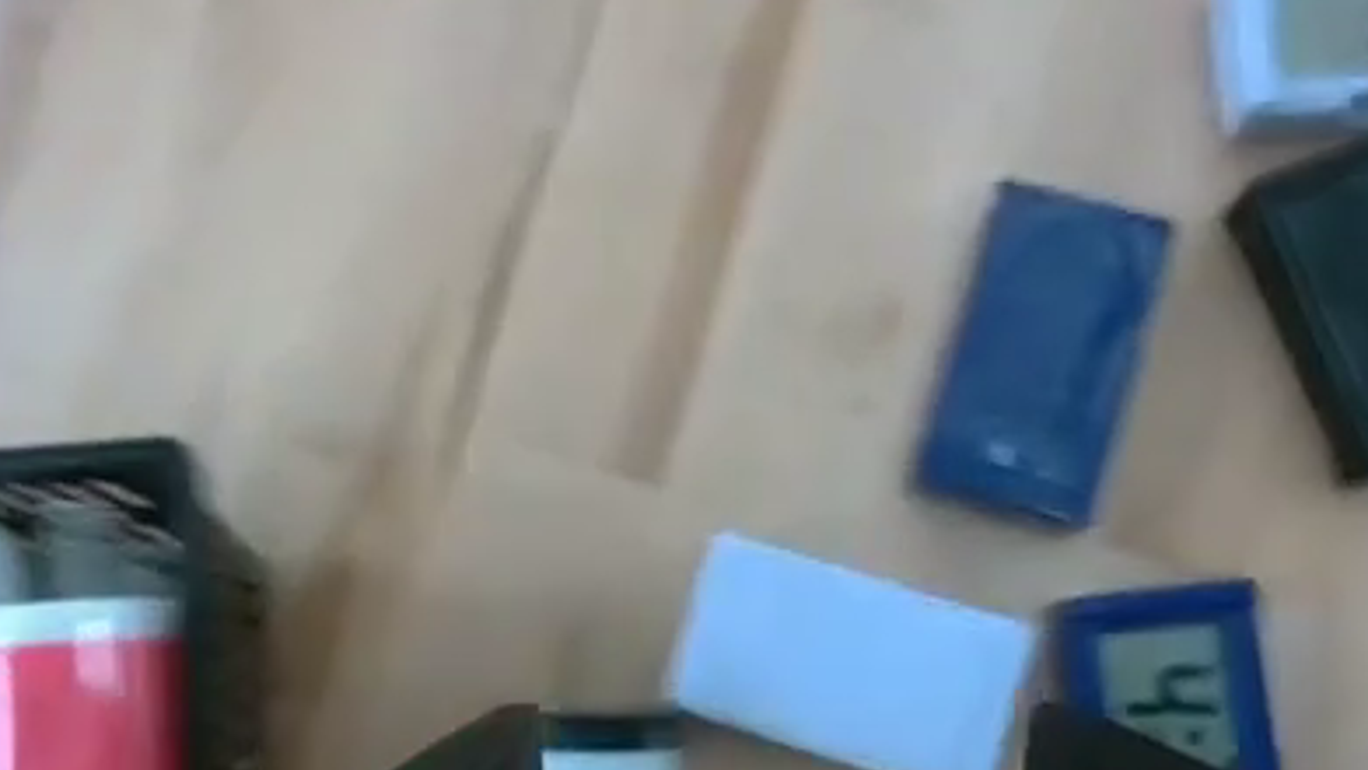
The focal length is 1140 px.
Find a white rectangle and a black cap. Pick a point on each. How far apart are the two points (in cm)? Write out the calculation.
White rectangle: pixel (851, 666), depth ≈ 20.9 cm
Black cap: pixel (614, 729), depth ≈ 20.0 cm
Offset in the image plane ≈ 4.4 cm
Depth offset = 20.9 - 20.0 = 0.9 cm
Total distance = √(offset in the image plane² + depth offset²) = √(4.4² + 0.9²) = 4.5 cm
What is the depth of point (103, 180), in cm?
25.0
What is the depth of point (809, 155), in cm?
23.6
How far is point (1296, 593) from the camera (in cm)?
21.8
